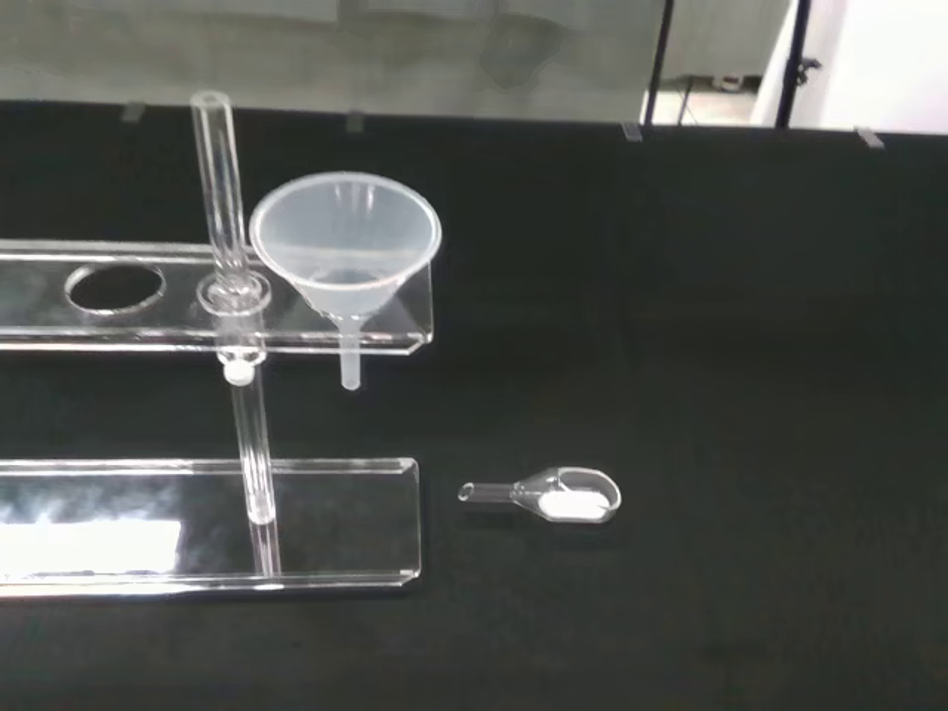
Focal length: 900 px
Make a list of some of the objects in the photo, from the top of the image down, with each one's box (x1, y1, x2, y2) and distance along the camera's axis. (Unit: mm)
clear glass tube: [191, 92, 249, 289], 391 mm
clear acrylic rack: [0, 92, 433, 598], 562 mm
clear plastic funnel: [250, 172, 441, 390], 471 mm
clear glass tube: [231, 366, 276, 524], 499 mm
clear glass scoop: [458, 467, 621, 524], 600 mm

